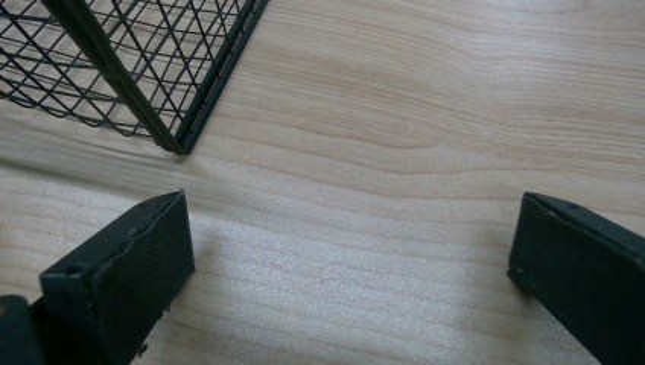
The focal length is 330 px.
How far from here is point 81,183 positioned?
0.108 metres

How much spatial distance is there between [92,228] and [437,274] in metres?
0.105

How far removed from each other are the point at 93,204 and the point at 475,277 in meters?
0.119

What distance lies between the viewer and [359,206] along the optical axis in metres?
0.104

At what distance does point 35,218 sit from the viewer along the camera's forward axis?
0.103 meters

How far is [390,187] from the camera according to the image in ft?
0.350

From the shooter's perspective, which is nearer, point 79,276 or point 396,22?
point 79,276

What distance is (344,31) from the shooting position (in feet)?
0.457

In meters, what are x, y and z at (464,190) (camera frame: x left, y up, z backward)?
(-0.046, -0.003, -0.106)

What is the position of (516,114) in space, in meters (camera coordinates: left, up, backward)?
(-0.071, 0.024, -0.119)

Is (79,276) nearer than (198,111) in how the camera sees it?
Yes

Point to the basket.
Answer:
(130, 69)

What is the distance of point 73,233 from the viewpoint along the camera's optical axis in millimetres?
101

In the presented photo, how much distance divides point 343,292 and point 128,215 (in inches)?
2.26

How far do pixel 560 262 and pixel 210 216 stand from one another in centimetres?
9.1

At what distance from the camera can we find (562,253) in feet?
0.222

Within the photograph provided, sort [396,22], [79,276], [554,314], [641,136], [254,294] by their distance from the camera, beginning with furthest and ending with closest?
[396,22] → [641,136] → [254,294] → [554,314] → [79,276]

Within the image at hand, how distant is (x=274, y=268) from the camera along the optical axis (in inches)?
3.76

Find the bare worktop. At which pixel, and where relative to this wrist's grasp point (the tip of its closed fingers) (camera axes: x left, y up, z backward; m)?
[426,114], offset (-0.029, 0.031, -0.007)
